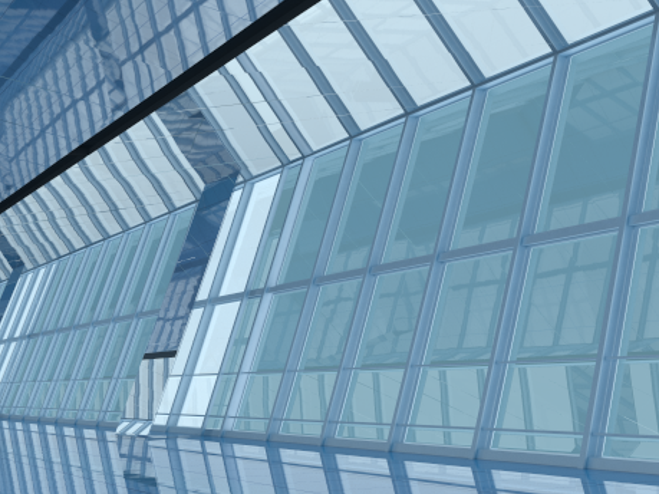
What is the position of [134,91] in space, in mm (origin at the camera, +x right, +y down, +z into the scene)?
(-2012, -1595, 12784)

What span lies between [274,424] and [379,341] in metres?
19.5

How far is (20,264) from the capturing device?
39.4m

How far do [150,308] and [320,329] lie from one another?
37.3ft

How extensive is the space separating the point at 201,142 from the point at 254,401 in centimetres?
2313

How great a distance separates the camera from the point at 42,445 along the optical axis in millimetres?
19127

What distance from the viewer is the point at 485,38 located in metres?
12.5

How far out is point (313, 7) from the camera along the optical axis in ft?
31.7

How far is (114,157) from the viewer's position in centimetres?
1707

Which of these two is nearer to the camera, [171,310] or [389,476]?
[389,476]

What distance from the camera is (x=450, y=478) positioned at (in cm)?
1096

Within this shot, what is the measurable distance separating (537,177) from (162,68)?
4771 mm

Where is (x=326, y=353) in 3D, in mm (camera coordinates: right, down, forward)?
(-29, 2997, 38603)

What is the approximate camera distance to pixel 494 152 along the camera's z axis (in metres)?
42.2

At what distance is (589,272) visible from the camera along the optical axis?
41.9 metres

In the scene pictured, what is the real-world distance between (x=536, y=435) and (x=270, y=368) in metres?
8.38

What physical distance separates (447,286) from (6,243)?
14.9 meters

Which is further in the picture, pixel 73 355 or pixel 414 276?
pixel 73 355

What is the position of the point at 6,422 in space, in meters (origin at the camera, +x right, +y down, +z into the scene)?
(-7.64, 3.90, 32.25)

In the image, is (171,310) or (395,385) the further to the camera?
(395,385)

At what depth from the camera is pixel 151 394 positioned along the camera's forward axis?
21.7 metres

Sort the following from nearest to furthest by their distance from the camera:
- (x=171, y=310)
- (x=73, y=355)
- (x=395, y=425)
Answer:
1. (x=395, y=425)
2. (x=171, y=310)
3. (x=73, y=355)

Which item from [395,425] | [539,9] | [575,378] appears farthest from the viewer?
[575,378]
